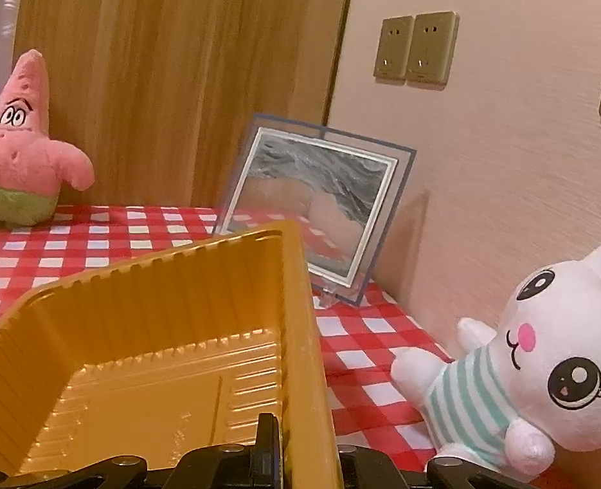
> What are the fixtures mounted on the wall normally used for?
They are electrical sockets, normally used for supplying power to plugged-in devices.
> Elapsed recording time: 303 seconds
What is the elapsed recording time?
It is 303 seconds.
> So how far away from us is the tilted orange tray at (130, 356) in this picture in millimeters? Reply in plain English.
From where the picture was taken, the tilted orange tray at (130, 356) is about 308 mm away.
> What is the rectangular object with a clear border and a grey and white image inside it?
It is a framed picture.
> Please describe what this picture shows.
The picture shows a yellow-orange plastic tray on a checkered tablecloth, with two plush toys, a framed picture and wall sockets around it, and dark gripper parts at the bottom edge.
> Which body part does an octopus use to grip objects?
An octopus grips objects with the suckers on its arms.
